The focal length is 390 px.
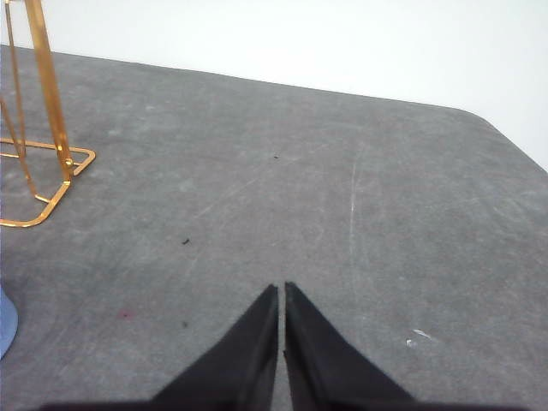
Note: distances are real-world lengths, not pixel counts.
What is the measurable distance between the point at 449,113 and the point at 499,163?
0.194m

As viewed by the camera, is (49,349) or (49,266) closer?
(49,349)

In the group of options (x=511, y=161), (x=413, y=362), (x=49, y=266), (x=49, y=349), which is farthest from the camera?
(x=511, y=161)

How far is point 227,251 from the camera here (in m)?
0.307

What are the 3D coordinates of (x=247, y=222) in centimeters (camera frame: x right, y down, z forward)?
(-3.1, 1.6, 34.2)

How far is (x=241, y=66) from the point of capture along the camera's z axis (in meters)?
0.674

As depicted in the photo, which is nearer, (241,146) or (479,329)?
(479,329)

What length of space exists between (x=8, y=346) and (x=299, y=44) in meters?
0.590

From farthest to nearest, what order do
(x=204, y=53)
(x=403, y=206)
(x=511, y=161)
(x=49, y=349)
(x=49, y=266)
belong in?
1. (x=204, y=53)
2. (x=511, y=161)
3. (x=403, y=206)
4. (x=49, y=266)
5. (x=49, y=349)

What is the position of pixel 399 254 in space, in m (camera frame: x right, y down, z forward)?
(0.102, 0.043, 0.334)

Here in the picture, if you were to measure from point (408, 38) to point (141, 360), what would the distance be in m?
0.633

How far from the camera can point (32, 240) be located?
0.939 feet

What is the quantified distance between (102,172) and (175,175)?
0.068 m

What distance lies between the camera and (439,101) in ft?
2.317

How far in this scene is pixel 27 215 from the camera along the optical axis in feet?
1.009

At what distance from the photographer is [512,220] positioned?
1.346 ft

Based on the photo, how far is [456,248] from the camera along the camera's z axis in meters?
0.353

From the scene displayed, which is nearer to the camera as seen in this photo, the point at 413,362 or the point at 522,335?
the point at 413,362

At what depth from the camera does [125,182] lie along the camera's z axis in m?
0.365

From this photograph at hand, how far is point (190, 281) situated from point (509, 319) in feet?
0.775

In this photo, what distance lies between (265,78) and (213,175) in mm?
346

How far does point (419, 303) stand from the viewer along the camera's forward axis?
289mm

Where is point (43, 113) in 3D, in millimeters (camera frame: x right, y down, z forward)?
(-281, -108, 460)
